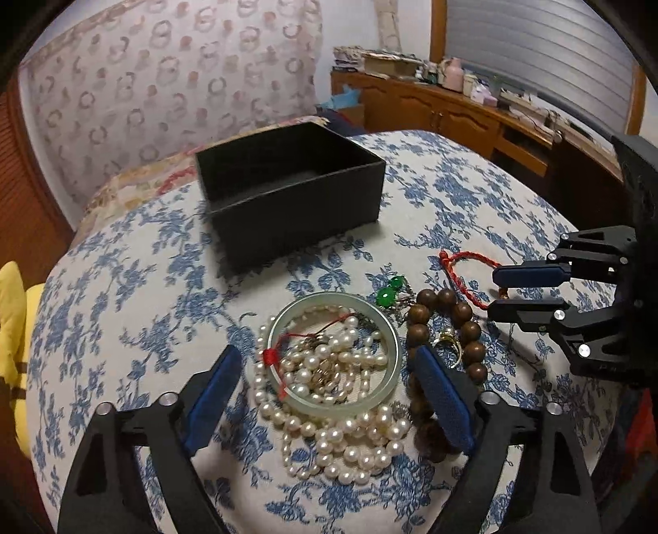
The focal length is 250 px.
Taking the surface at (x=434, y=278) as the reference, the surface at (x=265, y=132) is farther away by 0.049 metres.
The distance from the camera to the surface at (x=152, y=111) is 1.164 metres.
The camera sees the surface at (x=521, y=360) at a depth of 0.125 metres.
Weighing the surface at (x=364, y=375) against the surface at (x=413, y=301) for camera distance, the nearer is the surface at (x=364, y=375).
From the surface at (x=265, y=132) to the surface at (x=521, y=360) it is 0.294 metres.
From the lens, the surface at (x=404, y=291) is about 0.164 metres away.
